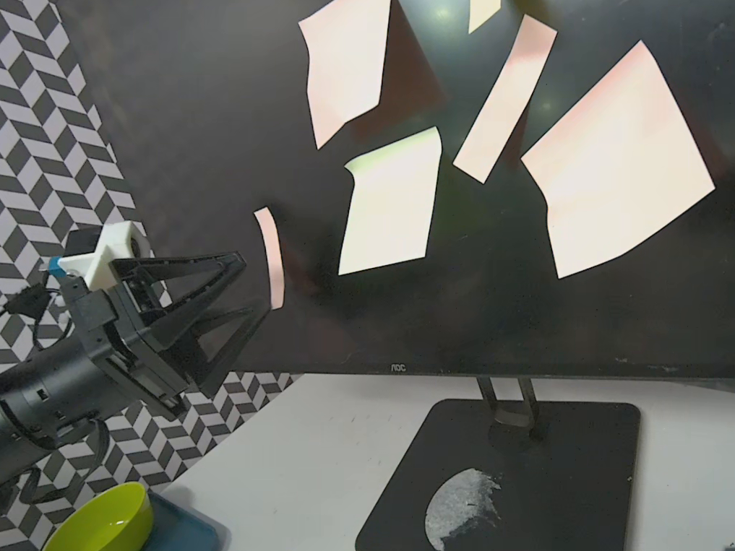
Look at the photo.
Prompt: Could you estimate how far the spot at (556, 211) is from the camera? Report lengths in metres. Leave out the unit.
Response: 0.235

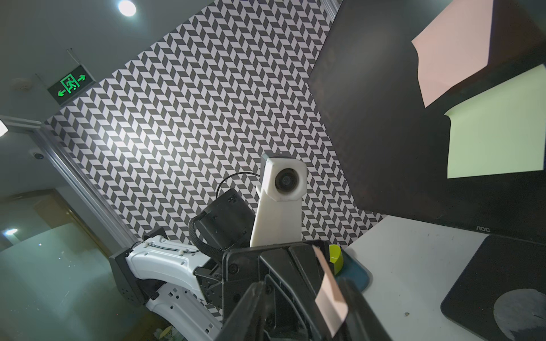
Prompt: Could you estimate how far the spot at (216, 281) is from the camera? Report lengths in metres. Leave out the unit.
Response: 0.278

